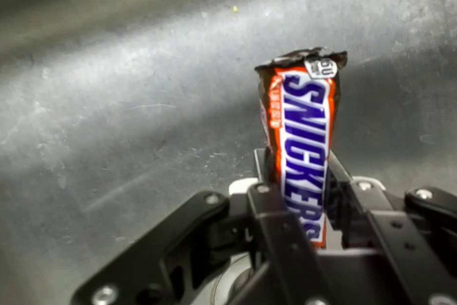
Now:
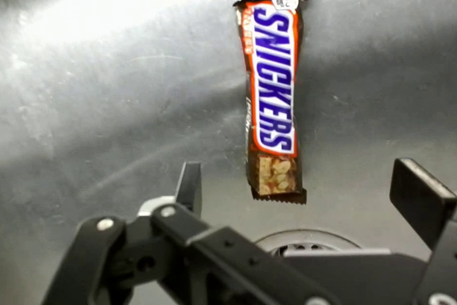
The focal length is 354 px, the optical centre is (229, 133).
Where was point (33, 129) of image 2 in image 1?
[49, 162]
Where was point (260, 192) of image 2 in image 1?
hidden
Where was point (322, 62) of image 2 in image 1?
hidden
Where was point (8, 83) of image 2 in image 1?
[30, 125]
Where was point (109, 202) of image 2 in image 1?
[112, 224]
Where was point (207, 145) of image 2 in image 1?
[195, 177]
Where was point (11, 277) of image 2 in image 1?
[25, 289]
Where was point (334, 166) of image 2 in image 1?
hidden
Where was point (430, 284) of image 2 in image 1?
on the gripper
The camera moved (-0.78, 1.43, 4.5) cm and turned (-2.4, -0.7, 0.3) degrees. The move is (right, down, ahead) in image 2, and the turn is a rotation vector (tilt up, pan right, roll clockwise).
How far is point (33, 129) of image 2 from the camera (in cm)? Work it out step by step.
In image 1: (49, 162)
Lens distortion: small
With the camera's turn undone = (49, 162) rotated by (2.4, 0.7, -0.3) degrees = (55, 148)
Disparity in x = 55 − 33 = 22 px
Pixels from centre = 55 − 229 = -174 px
Depth = (focal length × move right − pixels from centre × move ahead) ÷ disparity = (354 × (-0.78) − (-174) × 4.5) ÷ 22 = (-276.12 − (-783)) ÷ 22 = 506.88 ÷ 22 = 23.0 cm
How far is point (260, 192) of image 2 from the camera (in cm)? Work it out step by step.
In image 1: hidden, so can't triangulate
Estimated depth ≈ 20.1 cm
